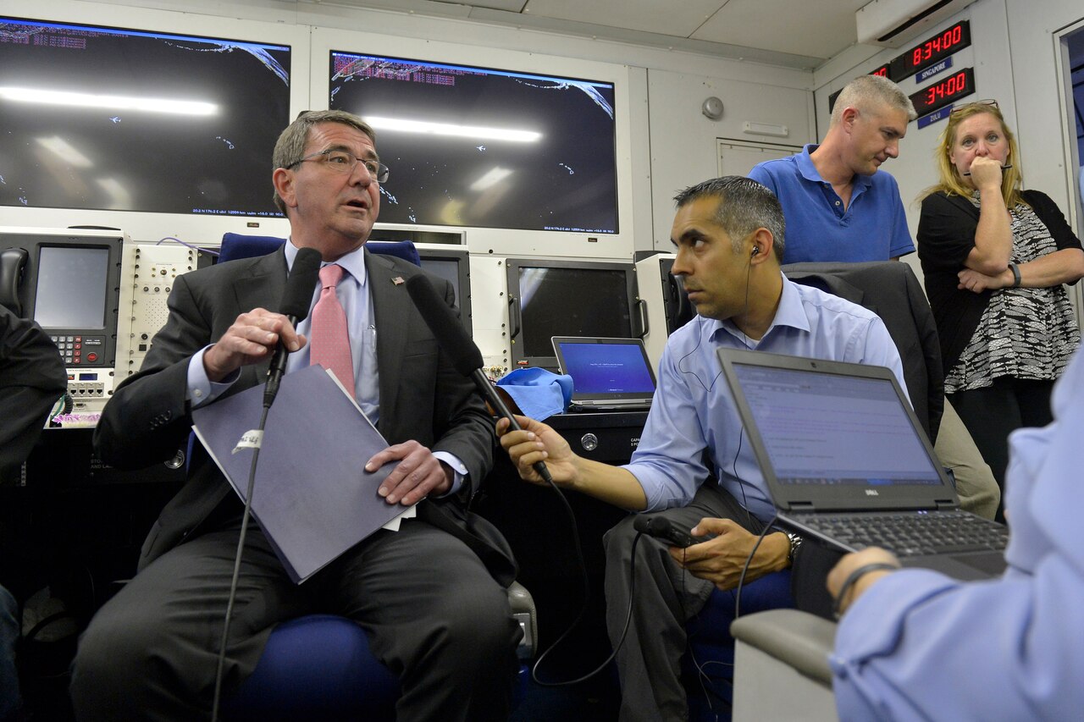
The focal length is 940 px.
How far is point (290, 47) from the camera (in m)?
3.138
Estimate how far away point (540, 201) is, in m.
3.354
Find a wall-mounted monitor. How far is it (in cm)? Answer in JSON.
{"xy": [484, 143], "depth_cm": 333.5}
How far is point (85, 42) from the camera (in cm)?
289.5
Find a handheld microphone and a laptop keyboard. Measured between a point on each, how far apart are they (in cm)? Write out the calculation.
Handheld microphone: at (461, 349), depth ≈ 133.0 cm
Laptop keyboard: at (912, 531), depth ≈ 106.1 cm
Difference in the image plane ≈ 56.9 cm
Depth difference = 133.0 − 106.1 = 26.9 cm
Distance = √(difference in the image plane² + depth difference²) = √(56.9² + 26.9²) = 62.9 cm
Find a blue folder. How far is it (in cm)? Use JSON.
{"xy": [302, 467], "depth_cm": 133.9}
